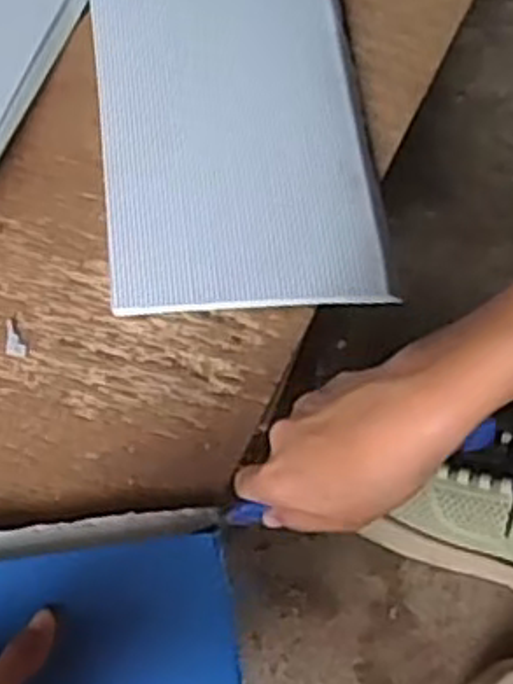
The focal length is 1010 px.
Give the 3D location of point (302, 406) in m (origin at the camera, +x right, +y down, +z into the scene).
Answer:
(0.020, 0.029, 0.466)

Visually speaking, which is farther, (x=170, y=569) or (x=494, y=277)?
(x=494, y=277)

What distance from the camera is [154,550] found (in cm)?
50.3

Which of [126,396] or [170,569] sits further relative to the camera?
[126,396]

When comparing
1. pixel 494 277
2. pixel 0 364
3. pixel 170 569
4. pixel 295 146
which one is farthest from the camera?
pixel 494 277

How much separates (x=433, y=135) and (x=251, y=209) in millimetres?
210

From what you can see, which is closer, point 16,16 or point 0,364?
point 0,364

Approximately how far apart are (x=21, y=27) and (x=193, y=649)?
41.1 cm

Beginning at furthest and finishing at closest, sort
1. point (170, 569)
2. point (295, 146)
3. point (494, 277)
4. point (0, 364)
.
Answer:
point (494, 277) > point (295, 146) > point (0, 364) > point (170, 569)

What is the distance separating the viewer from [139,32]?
64.3cm

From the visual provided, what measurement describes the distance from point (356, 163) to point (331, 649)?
11.40 inches

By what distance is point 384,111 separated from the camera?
0.646 metres

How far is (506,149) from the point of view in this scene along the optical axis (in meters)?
0.758

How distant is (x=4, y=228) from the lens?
23.39 inches

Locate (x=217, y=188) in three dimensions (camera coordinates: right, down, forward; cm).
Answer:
(-2.3, -9.3, 60.4)

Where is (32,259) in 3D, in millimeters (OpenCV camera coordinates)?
(-132, -49, 588)

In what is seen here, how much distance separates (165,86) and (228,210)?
0.096 meters

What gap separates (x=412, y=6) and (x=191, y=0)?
14.9 cm

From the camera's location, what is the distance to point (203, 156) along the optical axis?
61.1 cm

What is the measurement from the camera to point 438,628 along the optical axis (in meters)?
0.610

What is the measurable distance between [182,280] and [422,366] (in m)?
0.208

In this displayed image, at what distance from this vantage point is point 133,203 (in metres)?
0.596

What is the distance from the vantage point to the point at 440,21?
677mm
